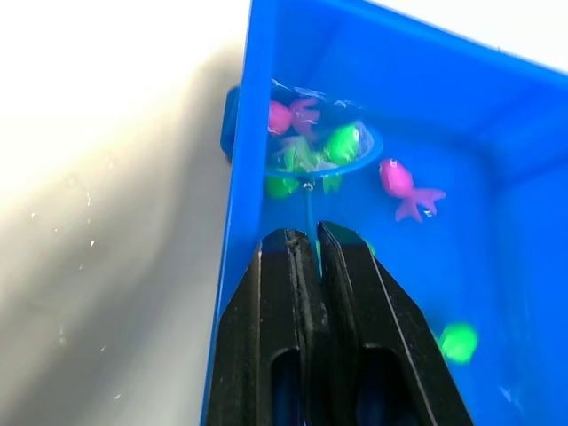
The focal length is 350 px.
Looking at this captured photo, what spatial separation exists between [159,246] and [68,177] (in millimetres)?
60

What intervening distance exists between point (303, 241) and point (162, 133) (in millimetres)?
157

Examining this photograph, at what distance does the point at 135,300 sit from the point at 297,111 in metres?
0.14

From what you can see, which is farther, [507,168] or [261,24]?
[507,168]

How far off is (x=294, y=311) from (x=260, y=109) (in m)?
0.08

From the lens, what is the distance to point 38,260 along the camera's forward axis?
0.554 feet

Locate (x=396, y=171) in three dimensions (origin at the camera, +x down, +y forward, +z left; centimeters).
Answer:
(-2.2, 20.4, -6.6)

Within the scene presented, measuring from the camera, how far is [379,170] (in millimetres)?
211

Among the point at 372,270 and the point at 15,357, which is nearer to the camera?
the point at 372,270

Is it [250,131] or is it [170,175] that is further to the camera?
[170,175]

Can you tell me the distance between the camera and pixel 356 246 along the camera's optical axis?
7.5 cm

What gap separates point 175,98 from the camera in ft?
0.71

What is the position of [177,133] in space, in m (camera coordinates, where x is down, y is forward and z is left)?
(-0.045, 0.210, 0.064)

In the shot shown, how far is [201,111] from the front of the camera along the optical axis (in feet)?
0.71

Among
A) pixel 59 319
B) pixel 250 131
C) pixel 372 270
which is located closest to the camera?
pixel 372 270

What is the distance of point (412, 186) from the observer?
21.2 cm

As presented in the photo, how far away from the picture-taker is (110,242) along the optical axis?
18.0 centimetres

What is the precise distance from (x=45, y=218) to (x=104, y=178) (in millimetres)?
34

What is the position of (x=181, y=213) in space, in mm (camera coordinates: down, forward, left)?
(2, 195, 57)

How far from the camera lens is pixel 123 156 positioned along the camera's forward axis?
0.20 metres

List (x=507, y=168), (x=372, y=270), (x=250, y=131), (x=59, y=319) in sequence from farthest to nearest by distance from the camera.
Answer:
1. (x=507, y=168)
2. (x=59, y=319)
3. (x=250, y=131)
4. (x=372, y=270)

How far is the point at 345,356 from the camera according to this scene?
61 millimetres

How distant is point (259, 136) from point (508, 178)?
19.1 cm
